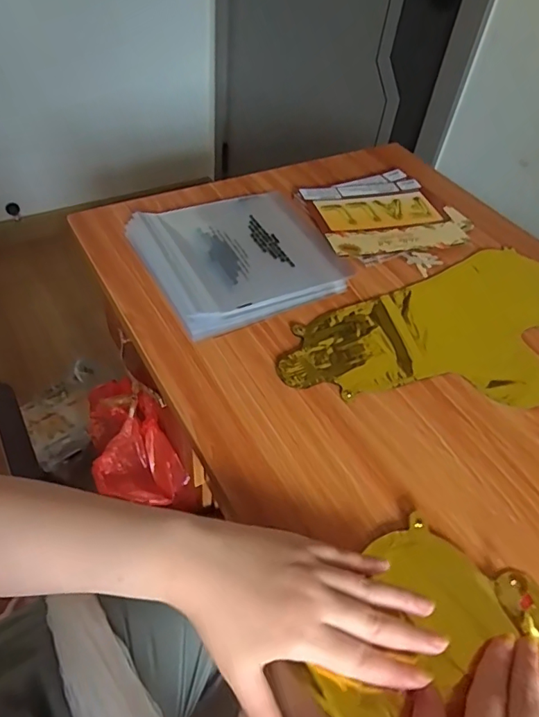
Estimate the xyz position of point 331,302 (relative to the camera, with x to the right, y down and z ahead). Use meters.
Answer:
(0.070, -0.064, 0.557)

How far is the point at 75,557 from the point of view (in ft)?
1.075

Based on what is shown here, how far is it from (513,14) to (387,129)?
32.9 centimetres

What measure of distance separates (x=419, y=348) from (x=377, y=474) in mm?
168

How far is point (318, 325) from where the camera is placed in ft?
1.745

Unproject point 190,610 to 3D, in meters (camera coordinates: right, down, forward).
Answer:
(-0.051, 0.163, 0.316)

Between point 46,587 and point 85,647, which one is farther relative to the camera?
point 85,647

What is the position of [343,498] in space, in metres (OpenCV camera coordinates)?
(0.061, 0.116, 0.406)

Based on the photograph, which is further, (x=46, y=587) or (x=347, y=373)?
(x=347, y=373)

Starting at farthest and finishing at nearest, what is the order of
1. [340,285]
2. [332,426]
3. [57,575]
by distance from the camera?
[340,285], [332,426], [57,575]

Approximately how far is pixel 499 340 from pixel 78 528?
461 mm

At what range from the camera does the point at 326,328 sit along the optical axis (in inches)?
20.89

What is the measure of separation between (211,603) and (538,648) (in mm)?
225

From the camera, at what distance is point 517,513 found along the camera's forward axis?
406 mm

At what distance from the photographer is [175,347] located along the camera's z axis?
490 mm

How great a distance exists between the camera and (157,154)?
6.016 feet

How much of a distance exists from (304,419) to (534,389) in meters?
0.244

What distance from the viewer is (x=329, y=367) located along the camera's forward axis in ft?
1.612

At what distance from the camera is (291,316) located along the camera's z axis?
53.4 centimetres

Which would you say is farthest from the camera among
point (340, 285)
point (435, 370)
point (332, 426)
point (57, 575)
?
point (340, 285)

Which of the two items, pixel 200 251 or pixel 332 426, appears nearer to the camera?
pixel 332 426

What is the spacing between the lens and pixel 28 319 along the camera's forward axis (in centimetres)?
182.6

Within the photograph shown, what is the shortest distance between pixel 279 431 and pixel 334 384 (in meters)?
0.077
